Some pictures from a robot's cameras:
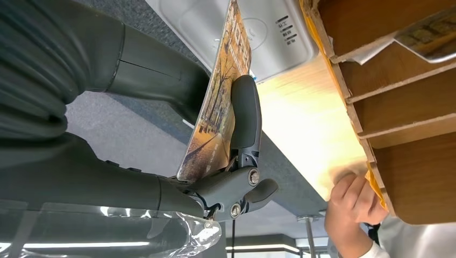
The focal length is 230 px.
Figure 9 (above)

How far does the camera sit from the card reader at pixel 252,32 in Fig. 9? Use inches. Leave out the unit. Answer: 7.0
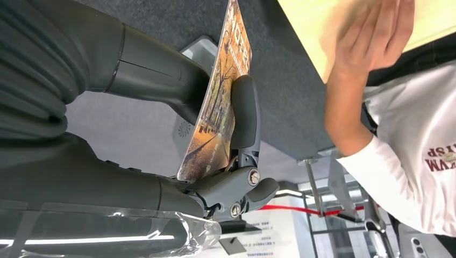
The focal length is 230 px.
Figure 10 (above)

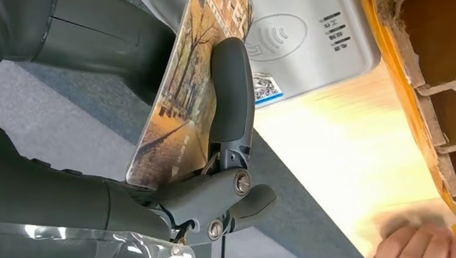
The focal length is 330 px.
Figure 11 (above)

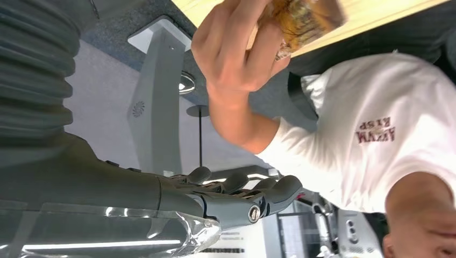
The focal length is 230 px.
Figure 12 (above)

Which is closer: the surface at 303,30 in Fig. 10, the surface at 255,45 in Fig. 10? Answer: surface at 303,30 in Fig. 10
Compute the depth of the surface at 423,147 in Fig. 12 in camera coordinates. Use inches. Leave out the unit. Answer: 19.4
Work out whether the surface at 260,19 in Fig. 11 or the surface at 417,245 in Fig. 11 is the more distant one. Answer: surface at 417,245 in Fig. 11
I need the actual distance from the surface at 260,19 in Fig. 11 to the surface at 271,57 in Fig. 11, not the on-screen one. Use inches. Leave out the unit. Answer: 1.0
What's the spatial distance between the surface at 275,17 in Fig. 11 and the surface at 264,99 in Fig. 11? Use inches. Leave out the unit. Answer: 2.2
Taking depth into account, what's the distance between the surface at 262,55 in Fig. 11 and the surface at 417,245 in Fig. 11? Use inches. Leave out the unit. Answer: 14.1
